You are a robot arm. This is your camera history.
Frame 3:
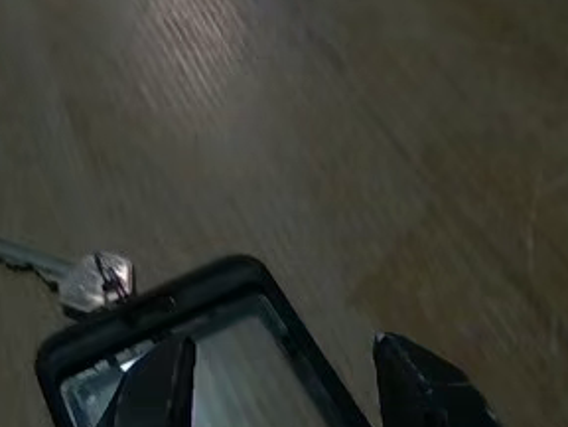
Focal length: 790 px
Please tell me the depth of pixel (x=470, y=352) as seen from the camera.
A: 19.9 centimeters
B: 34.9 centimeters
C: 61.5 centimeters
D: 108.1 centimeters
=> A: 19.9 centimeters
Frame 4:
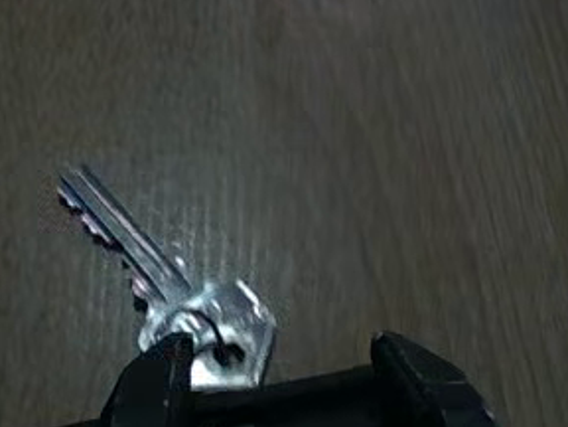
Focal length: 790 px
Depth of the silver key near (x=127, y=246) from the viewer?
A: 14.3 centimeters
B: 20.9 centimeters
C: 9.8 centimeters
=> A: 14.3 centimeters
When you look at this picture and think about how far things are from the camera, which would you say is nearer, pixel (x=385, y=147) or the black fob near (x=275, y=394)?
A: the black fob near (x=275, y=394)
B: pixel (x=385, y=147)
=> A: the black fob near (x=275, y=394)
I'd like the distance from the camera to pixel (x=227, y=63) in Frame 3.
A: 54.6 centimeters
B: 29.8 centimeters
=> B: 29.8 centimeters
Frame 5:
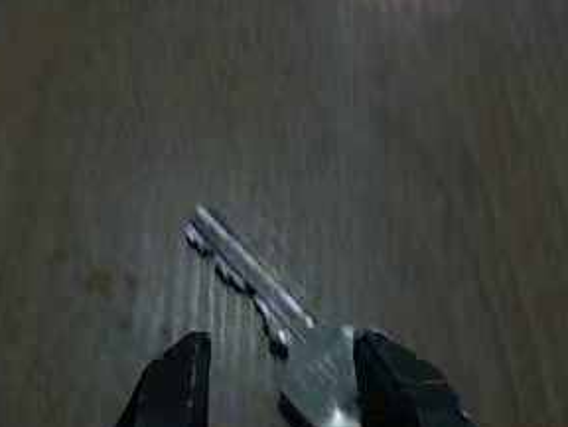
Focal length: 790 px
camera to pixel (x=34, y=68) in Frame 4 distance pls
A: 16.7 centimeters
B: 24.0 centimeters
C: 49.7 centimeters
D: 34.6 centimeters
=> A: 16.7 centimeters
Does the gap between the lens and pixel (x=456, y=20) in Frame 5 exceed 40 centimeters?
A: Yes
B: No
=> B: No
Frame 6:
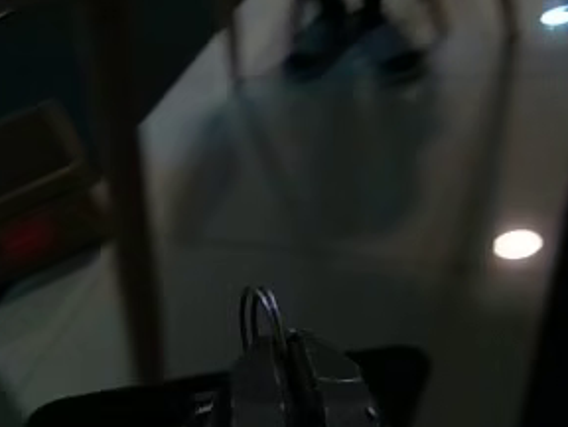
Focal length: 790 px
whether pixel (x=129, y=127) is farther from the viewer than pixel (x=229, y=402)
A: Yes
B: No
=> A: Yes
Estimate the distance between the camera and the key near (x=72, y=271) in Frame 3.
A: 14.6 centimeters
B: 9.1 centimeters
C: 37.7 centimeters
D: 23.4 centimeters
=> D: 23.4 centimeters
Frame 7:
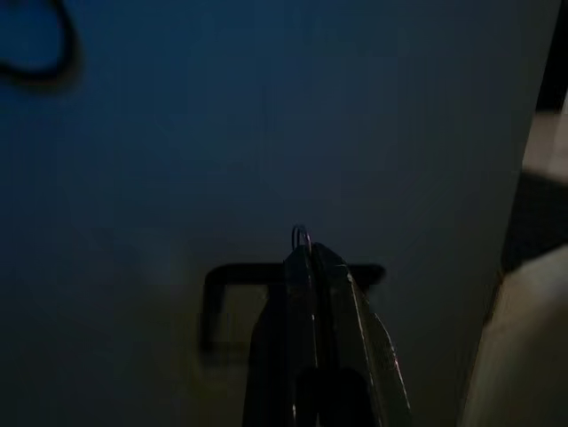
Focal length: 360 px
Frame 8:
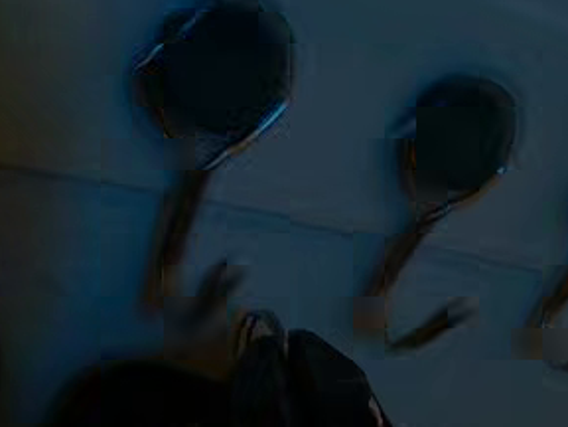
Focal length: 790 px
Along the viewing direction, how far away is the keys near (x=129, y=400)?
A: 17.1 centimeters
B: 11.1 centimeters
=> B: 11.1 centimeters
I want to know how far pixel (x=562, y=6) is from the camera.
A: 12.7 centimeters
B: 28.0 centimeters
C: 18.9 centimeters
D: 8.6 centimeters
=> A: 12.7 centimeters
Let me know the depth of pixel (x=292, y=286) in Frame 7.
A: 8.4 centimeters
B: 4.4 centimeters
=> A: 8.4 centimeters
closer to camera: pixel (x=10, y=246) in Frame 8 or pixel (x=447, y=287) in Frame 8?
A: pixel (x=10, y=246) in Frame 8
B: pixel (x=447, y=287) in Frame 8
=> A: pixel (x=10, y=246) in Frame 8
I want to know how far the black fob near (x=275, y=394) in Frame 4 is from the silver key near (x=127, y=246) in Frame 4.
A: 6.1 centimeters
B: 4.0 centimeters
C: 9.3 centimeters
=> B: 4.0 centimeters
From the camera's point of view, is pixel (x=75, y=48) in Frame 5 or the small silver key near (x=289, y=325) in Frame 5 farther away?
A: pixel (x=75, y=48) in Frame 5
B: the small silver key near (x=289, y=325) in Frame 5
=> A: pixel (x=75, y=48) in Frame 5
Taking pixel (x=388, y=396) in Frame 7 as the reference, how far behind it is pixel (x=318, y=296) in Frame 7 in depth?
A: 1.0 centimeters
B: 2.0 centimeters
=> B: 2.0 centimeters
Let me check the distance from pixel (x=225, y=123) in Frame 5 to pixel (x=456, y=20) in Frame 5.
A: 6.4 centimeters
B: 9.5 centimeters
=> A: 6.4 centimeters
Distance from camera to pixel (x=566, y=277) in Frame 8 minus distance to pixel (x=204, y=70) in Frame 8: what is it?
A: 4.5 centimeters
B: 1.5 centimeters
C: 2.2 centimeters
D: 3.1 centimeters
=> A: 4.5 centimeters
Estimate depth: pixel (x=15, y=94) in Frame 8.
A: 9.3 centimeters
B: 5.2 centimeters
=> A: 9.3 centimeters
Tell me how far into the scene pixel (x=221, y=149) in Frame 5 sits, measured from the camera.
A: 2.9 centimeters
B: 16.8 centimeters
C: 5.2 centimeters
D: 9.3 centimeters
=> B: 16.8 centimeters
